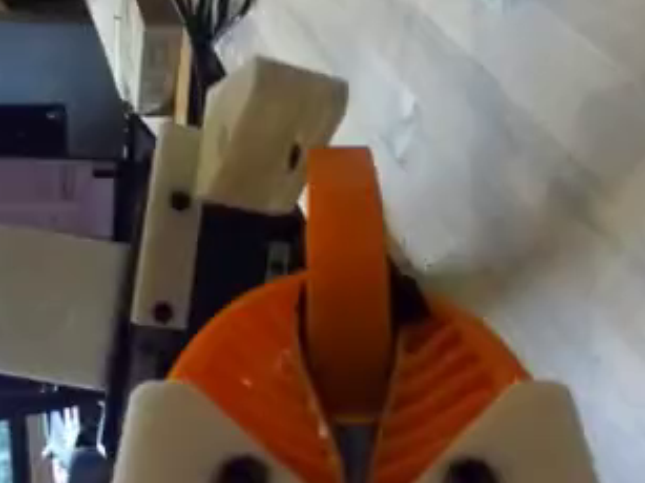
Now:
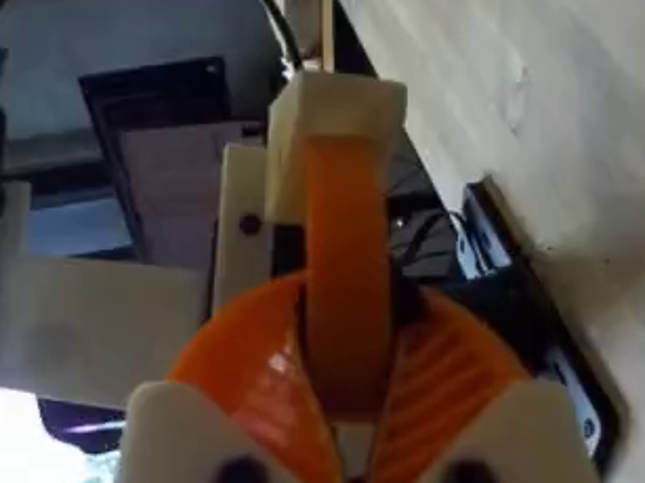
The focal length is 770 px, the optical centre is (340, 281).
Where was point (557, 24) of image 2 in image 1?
[454, 65]
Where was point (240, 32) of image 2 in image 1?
[81, 87]
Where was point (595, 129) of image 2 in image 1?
[486, 157]
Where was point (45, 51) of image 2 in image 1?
out of view
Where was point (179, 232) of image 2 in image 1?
hidden
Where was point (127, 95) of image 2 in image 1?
out of view
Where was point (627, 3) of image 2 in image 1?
[523, 46]
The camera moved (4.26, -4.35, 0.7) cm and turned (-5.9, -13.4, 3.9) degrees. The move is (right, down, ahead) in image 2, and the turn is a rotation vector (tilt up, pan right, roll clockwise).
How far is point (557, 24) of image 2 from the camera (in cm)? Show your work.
Same point in image 1: (454, 65)
Lens distortion: small
Corrected for the turn = (454, 65) rotated by (5.9, 13.4, -3.9) degrees = (637, -56)
Shift in x = 637 - 557 = 80 px
Pixels from centre = 637 - 340 = 297 px
Depth = (focal length * move right - pixels from centre * move ahead) / shift = (770 * 4.26 - 297 * 0.7) / 80 = (3280.2 - 207.9) / 80 = 3072.3 / 80 = 38.4 cm
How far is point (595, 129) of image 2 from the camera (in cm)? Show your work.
Same point in image 1: (486, 157)
Lens distortion: small
Corrected for the turn = (486, 157) rotated by (5.9, 13.4, -3.9) degrees = (678, 44)
Shift in y = 44 - 129 = -85 px
Pixels from centre = 44 - 281 = -237 px
Depth = (focal length * move down - pixels from centre * move ahead) / shift = (770 * (-4.35) - (-237) * 0.7) / (-85) = (-3349.5 - (-165.9)) / (-85) = -3183.6 / (-85) = 37.5 cm
